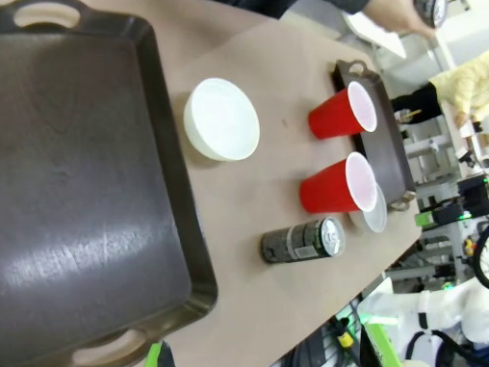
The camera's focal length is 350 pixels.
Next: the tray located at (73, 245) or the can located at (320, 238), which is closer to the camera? tray
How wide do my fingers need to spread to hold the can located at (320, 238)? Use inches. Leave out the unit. 1.8
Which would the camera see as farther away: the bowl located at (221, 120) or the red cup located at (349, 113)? red cup
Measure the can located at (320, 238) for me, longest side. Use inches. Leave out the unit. 4.8
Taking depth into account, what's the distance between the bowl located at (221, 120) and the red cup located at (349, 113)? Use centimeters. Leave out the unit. 27.4
